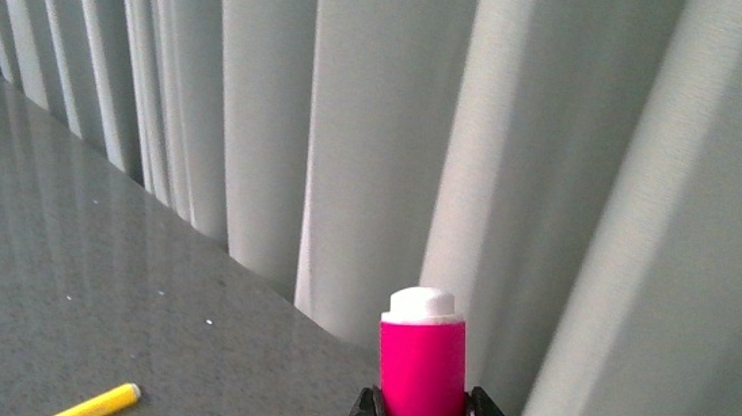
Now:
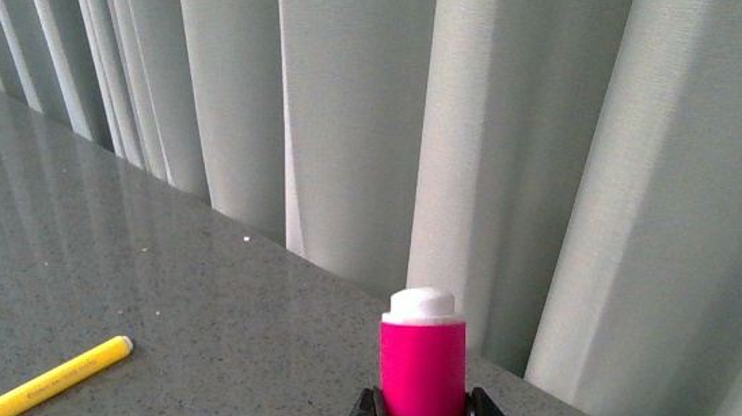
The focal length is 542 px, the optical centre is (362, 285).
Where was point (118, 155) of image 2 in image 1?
[147, 190]
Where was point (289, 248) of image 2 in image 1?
[297, 306]
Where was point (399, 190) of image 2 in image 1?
[404, 271]
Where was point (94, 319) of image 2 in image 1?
[107, 361]
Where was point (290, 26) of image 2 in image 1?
[319, 117]
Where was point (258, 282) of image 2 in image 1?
[264, 339]
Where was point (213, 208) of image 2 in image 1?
[230, 256]
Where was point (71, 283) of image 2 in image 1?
[89, 321]
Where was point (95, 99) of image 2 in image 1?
[132, 135]
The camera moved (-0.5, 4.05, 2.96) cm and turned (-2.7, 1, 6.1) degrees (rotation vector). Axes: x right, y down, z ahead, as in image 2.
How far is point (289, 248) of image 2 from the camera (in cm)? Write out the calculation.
Same point in image 1: (297, 306)
Lens distortion: small
Without the rotation = (297, 306) rotated by (2.7, -1, -6.1) degrees = (289, 288)
Disparity in y = 288 - 248 = 40 px
Pixels from centre = 288 - 285 = 3 px
Depth = (focal length * move down - pixels from centre * move ahead) / disparity = (542 * 4.05 - 3 * 2.96) / 40 = (2195.1 - 8.88) / 40 = 2186.22 / 40 = 54.7 cm
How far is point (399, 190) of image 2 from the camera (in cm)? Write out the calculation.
Same point in image 1: (404, 271)
Lens distortion: small
Without the rotation = (404, 271) rotated by (2.7, -1, -6.1) degrees = (392, 242)
Disparity in y = 242 - 190 = 52 px
Pixels from centre = 242 - 285 = -43 px
Depth = (focal length * move down - pixels from centre * move ahead) / disparity = (542 * 4.05 - (-43) * 2.96) / 52 = (2195.1 - (-127.28)) / 52 = 2322.38 / 52 = 44.7 cm
